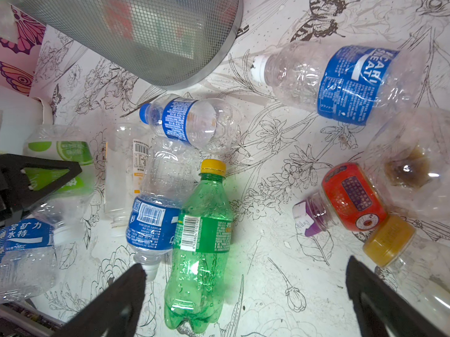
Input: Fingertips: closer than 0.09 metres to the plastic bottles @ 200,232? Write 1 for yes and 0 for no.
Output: 0
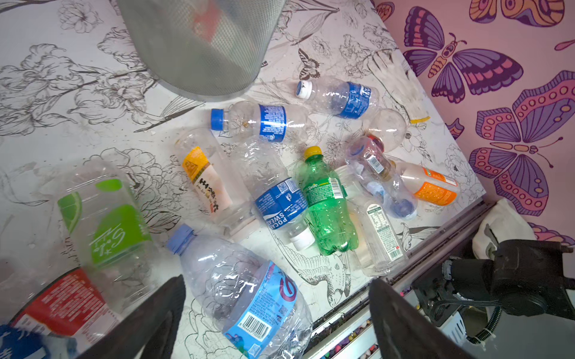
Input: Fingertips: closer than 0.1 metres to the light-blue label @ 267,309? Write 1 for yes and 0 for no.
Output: 0
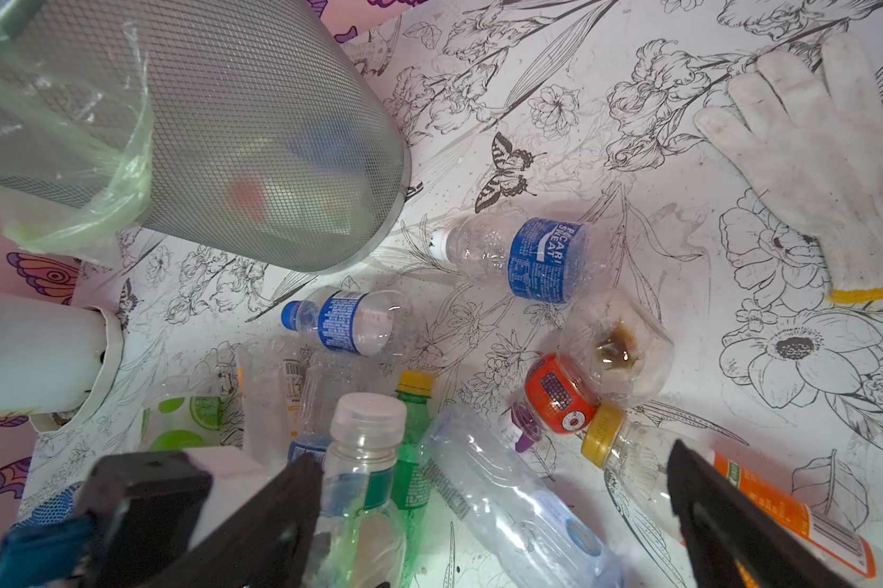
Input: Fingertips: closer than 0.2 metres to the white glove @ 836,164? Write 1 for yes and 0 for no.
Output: 0
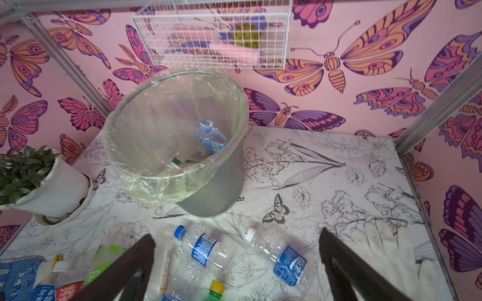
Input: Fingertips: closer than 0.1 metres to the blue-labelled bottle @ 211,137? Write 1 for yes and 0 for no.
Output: 0
